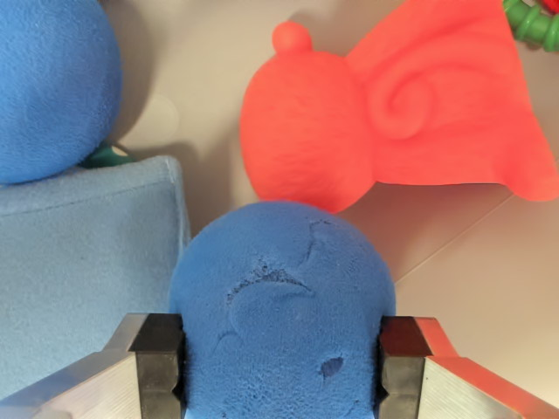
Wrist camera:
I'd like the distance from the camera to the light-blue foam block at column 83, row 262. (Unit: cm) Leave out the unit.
12.0
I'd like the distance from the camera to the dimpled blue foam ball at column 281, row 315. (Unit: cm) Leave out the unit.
9.2
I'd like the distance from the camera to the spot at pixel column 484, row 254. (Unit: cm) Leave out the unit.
13.2
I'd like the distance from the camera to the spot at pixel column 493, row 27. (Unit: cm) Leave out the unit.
10.4
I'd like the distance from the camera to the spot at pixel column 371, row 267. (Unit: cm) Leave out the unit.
10.5
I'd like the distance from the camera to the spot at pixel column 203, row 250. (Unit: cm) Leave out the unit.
10.3
